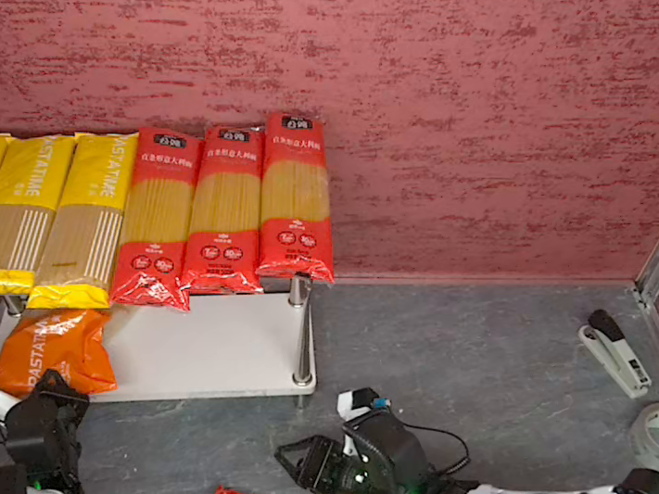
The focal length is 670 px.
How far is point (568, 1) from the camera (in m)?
0.874
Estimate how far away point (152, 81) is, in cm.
95.9
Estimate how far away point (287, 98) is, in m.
0.975
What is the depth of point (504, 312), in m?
1.194
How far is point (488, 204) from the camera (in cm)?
112.8
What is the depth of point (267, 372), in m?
1.018
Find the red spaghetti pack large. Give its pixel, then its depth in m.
(159, 199), 0.800 m
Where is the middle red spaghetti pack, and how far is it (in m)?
(225, 234), 0.758 m
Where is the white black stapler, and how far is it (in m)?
(615, 355), 1.093 m
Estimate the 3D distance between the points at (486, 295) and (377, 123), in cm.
39.3
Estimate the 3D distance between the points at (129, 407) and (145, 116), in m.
0.444
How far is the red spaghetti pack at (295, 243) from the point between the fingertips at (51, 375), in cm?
42.5
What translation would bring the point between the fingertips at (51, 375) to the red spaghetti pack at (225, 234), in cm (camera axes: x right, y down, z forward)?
26.7, -16.9, -18.8
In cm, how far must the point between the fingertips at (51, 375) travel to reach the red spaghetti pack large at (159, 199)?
31.9
